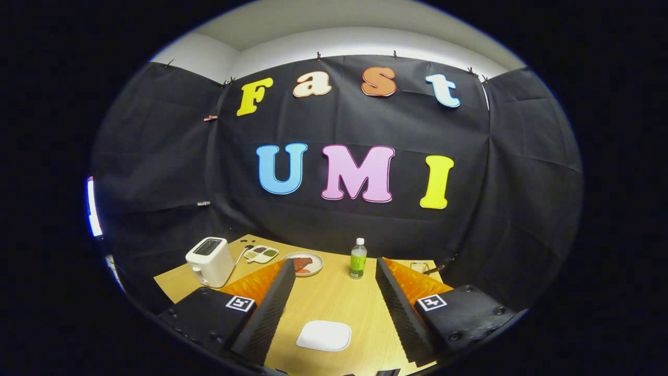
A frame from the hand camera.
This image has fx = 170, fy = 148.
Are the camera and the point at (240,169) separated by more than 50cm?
yep
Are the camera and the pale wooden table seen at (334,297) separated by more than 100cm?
nope
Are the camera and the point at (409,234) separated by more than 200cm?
nope
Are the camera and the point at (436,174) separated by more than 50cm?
yep
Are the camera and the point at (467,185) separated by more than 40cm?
yep
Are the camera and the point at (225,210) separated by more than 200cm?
nope
